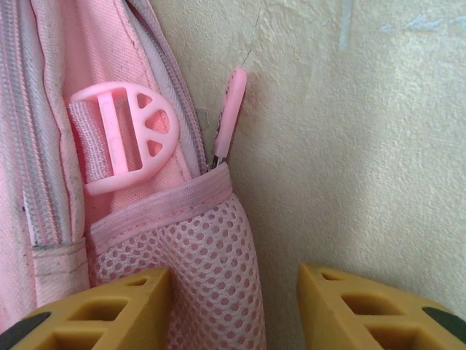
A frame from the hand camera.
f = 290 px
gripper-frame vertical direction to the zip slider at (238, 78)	up
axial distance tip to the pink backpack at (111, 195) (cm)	0.7
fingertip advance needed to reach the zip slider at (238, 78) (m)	0.031
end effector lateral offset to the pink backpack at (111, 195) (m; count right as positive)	-0.039
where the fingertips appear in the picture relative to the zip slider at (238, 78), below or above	below
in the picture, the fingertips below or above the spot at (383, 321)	above
